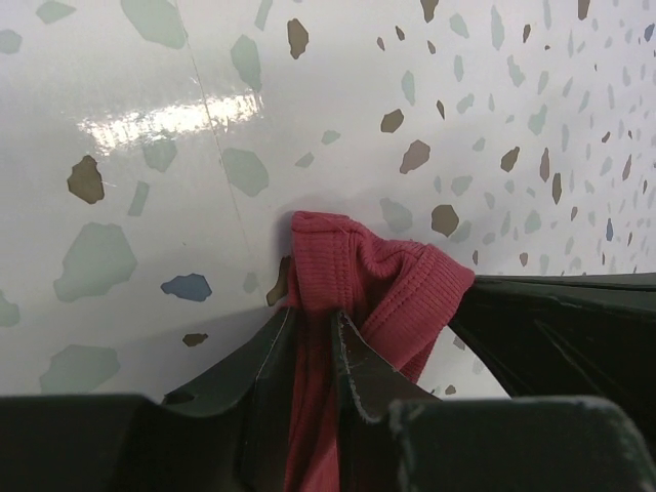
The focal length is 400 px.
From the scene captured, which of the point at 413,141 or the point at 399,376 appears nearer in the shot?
the point at 399,376

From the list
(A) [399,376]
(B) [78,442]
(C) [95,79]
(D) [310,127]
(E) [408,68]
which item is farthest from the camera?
(E) [408,68]

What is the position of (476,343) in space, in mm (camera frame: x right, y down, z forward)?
(53, 35, 148)

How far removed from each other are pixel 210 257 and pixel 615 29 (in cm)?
31.5

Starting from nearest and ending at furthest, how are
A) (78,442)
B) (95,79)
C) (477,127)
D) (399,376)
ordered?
1. (78,442)
2. (399,376)
3. (95,79)
4. (477,127)

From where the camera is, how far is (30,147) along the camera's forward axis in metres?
0.100

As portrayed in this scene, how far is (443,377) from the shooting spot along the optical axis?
0.221 meters

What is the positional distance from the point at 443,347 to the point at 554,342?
0.300 feet

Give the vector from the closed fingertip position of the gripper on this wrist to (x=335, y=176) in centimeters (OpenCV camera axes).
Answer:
(0.9, -5.3, 0.8)

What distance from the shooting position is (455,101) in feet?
0.623

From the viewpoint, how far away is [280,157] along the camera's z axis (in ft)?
0.463

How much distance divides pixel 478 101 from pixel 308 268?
0.420 feet

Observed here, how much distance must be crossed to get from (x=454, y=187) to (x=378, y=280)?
0.079 m

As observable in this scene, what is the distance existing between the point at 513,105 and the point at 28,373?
240mm

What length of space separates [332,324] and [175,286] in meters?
0.051

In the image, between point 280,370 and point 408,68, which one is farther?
point 408,68

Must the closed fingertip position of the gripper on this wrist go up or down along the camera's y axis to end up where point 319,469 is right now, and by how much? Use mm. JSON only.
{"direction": "down", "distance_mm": 60}

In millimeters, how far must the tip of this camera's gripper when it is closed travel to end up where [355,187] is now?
54

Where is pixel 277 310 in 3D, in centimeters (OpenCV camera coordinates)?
(-2.1, 2.3, 15.0)

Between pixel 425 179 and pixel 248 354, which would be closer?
pixel 248 354

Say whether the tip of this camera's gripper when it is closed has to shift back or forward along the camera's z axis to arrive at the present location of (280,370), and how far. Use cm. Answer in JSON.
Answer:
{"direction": "back", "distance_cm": 5.1}

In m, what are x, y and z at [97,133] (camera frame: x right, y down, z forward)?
(-0.064, -0.031, 0.108)

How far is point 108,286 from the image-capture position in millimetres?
115

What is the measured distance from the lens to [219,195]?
0.427 feet

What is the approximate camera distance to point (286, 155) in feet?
0.467

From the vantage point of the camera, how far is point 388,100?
166 mm

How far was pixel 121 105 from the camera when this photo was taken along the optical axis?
0.360 ft
